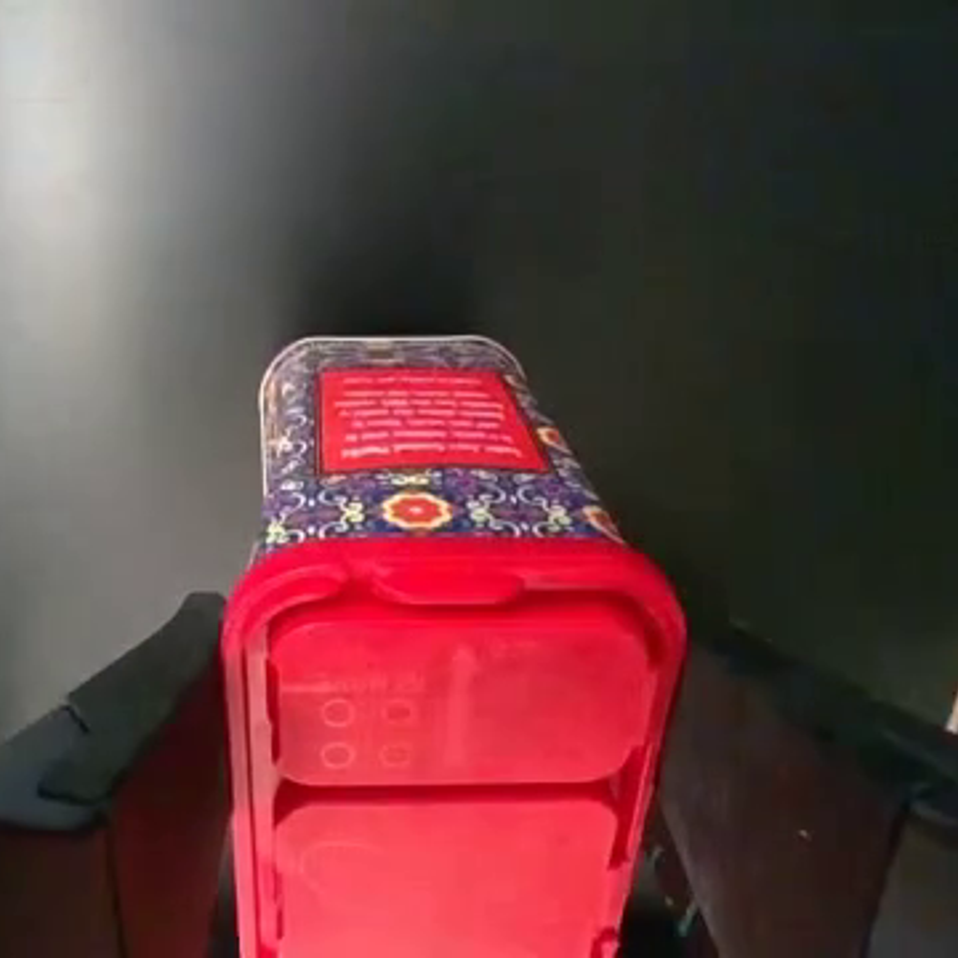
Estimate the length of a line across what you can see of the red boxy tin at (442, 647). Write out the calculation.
Physical size ≈ 4.5 cm
Endpoints: (224, 647), (682, 647)
Size in the image = 682 - 224 = 458 px
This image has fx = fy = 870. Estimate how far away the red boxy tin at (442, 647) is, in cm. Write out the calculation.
Depth = focal length × physical size / size in the image = 870 × 4.5 / 458 = 8.5 cm
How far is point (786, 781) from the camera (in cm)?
7.1
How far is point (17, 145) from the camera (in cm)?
17.2
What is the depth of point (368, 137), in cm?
17.5
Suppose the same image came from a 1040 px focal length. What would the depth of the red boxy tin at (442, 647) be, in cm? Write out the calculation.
Depth = focal length × physical size / size in the image = 1040 × 4.5 / 458 = 10.2 cm
